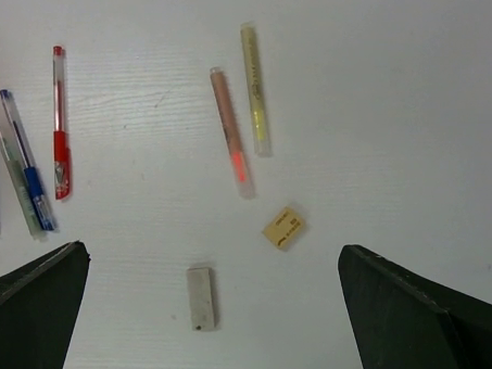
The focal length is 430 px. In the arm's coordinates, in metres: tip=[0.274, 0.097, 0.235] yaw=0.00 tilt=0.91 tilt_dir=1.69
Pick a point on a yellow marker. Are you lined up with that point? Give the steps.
Yellow marker: pixel (253, 73)
Spot straight below the gripper: (254, 229)
Error right in the image ≈ 0.001 m
Error up in the image ≈ 0.137 m
Image right, in the arm's axes = (cos(yaw), sin(yaw)) = (cos(0.00), sin(0.00)) = (1.000, 0.000)
Image up, in the arm's axes = (-sin(yaw), cos(yaw)) = (0.000, 1.000)
Move = error right * image right + error up * image up = 0.001 * (1.000, 0.000) + 0.137 * (0.000, 1.000) = (0.001, 0.137) m
Target = tip + move = (0.274, 0.097) + (0.001, 0.137) = (0.275, 0.234) m
Length of the move = sqrt(0.001^2 + 0.137^2) = 0.137 m
Lined up (within 0.02 m)? 0.137 >= 0.02, so no
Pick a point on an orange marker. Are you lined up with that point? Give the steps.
Orange marker: pixel (243, 181)
Spot straight below the gripper: (254, 229)
Error right in the image ≈ -0.009 m
Error up in the image ≈ 0.042 m
Image right, in the arm's axes = (cos(yaw), sin(yaw)) = (cos(0.00), sin(0.00)) = (1.000, 0.000)
Image up, in the arm's axes = (-sin(yaw), cos(yaw)) = (0.000, 1.000)
Move = error right * image right + error up * image up = -0.009 * (1.000, 0.000) + 0.042 * (0.000, 1.000) = (-0.009, 0.042) m
Target = tip + move = (0.274, 0.097) + (-0.009, 0.042) = (0.265, 0.139) m
Length of the move = sqrt((-0.009)^2 + 0.042^2) = 0.043 m
Lined up (within 0.02 m)? 0.043 >= 0.02, so no
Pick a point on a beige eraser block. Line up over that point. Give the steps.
Beige eraser block: pixel (287, 225)
Spot straight below the gripper: (254, 229)
Error right in the image ≈ 0.029 m
Error up in the image ≈ 0.004 m
Image right, in the arm's axes = (cos(yaw), sin(yaw)) = (cos(0.00), sin(0.00)) = (1.000, 0.000)
Image up, in the arm's axes = (-sin(yaw), cos(yaw)) = (0.000, 1.000)
Move = error right * image right + error up * image up = 0.029 * (1.000, 0.000) + 0.004 * (0.000, 1.000) = (0.029, 0.004) m
Target = tip + move = (0.274, 0.097) + (0.029, 0.004) = (0.303, 0.101) m
Length of the move = sqrt(0.029^2 + 0.004^2) = 0.029 m
Lined up before the move (within 0.02 m)? 0.029 >= 0.02, so no
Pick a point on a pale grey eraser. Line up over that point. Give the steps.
Pale grey eraser: pixel (203, 315)
Spot straight below the gripper: (254, 229)
Error right in the image ≈ -0.044 m
Error up in the image ≈ -0.075 m
Image right, in the arm's axes = (cos(yaw), sin(yaw)) = (cos(0.00), sin(0.00)) = (1.000, 0.000)
Image up, in the arm's axes = (-sin(yaw), cos(yaw)) = (0.000, 1.000)
Move = error right * image right + error up * image up = -0.044 * (1.000, 0.000) + (-0.075) * (0.000, 1.000) = (-0.044, -0.075) m
Target = tip + move = (0.274, 0.097) + (-0.044, -0.075) = (0.230, 0.022) m
Length of the move = sqrt((-0.044)^2 + (-0.075)^2) = 0.087 m
Lined up before the move (within 0.02 m)? 0.087 >= 0.02, so no
